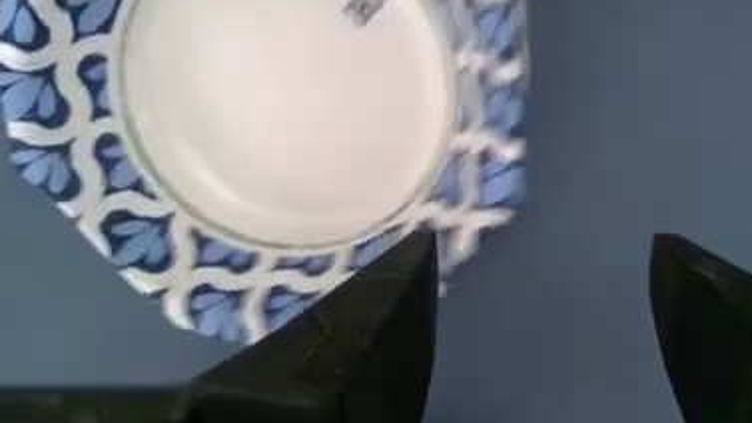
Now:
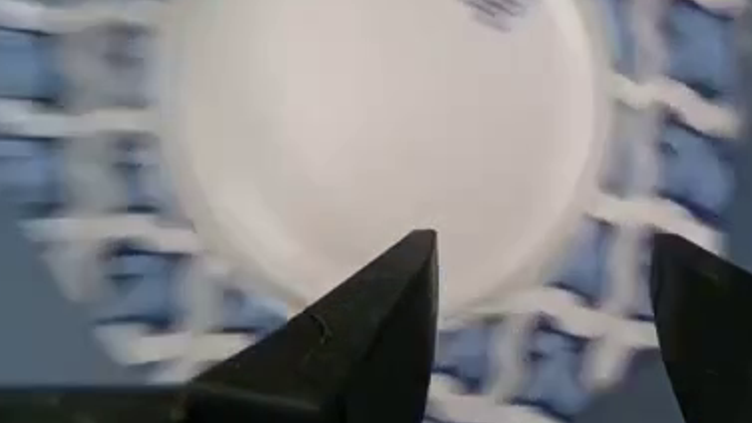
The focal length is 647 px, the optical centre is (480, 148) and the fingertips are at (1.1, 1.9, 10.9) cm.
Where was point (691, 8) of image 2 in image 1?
out of view
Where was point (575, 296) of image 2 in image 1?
[446, 201]
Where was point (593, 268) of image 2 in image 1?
[452, 179]
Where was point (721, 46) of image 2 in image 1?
[508, 23]
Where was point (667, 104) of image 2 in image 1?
[484, 66]
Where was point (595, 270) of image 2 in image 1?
[454, 180]
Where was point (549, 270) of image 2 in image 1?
[432, 189]
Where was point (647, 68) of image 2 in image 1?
[467, 43]
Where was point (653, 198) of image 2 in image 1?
[483, 129]
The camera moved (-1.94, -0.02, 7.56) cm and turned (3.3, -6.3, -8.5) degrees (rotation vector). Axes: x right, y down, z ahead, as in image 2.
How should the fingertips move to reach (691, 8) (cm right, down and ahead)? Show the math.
Match in image 1: out of view, so can't triangulate
Estimated depth ≈ 15.1 cm
Right of the camera = (x - centre x) × depth / focal length = (691 - 480) × 15.1 / 647 = 4.9 cm
Down from the camera = (y - centre y) × depth / focal length = (8 - 148) × 15.1 / 647 = -3.3 cm
Offset = (right, down, depth) - fingertips = (4.9, -3.3, 15.1) - (1.1, 1.9, 10.9) = (3.8, -5.2, 4.2) cm
If I closed now, would that point be between the fingertips? no
